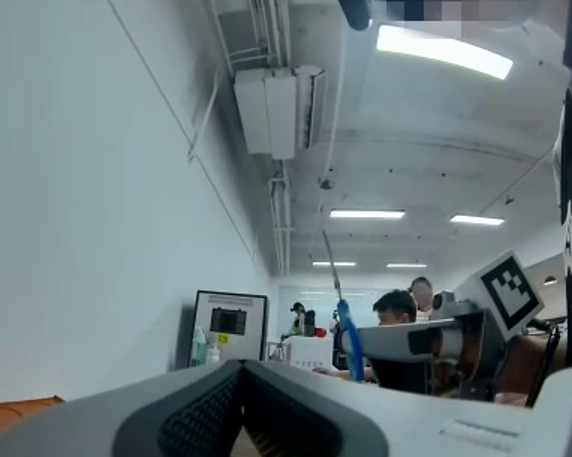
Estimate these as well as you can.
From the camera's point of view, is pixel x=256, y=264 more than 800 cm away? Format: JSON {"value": false}
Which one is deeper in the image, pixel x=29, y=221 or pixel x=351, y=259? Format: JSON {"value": "pixel x=351, y=259"}
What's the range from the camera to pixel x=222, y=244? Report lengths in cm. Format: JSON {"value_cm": 206}
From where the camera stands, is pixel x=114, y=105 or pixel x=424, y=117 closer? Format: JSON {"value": "pixel x=114, y=105"}
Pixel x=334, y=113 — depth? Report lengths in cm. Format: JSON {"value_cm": 216}
